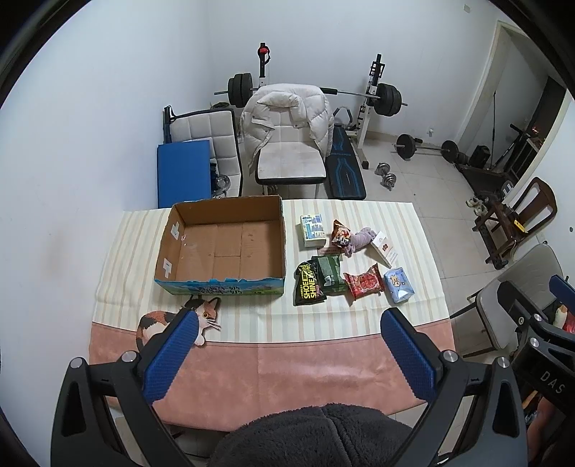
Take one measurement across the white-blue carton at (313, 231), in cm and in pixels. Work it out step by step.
Real size ≈ 9.7 cm
Edge pixels: (311, 214), (315, 247)
Size in pixels = √((315 − 311)² + (247 − 214)²) = 33 px
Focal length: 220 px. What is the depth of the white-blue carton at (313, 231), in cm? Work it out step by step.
Distance = focal length × real size / size in pixels = 220 × 9.7 / 33 = 64.7 cm
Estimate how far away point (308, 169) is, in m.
1.252
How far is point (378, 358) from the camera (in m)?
0.465
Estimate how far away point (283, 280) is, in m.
0.473
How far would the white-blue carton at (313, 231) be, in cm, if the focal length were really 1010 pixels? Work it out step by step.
Distance = focal length × real size / size in pixels = 1010 × 9.7 / 33 = 296.9 cm
